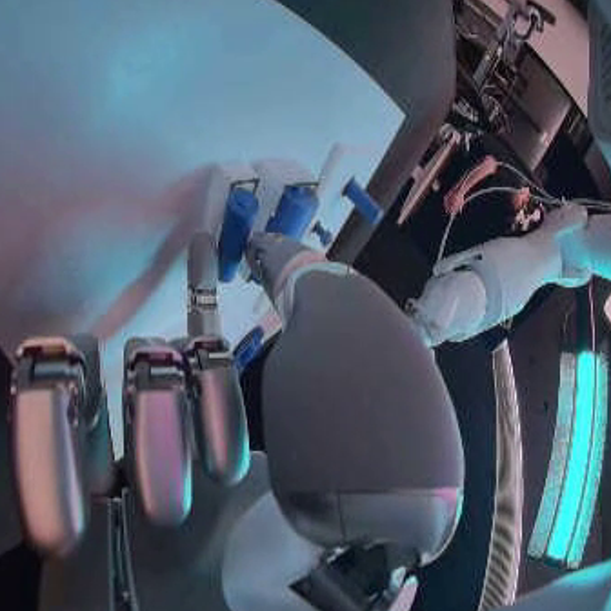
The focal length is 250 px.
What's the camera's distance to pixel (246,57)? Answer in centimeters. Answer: 7.8 centimeters
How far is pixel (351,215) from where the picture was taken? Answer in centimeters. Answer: 38.2 centimeters
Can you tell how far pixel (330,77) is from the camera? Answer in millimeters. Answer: 125 millimeters
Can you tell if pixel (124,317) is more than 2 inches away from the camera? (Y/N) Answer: Y
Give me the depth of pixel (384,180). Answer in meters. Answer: 0.403 meters
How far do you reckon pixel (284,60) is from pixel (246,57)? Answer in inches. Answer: 0.9 inches
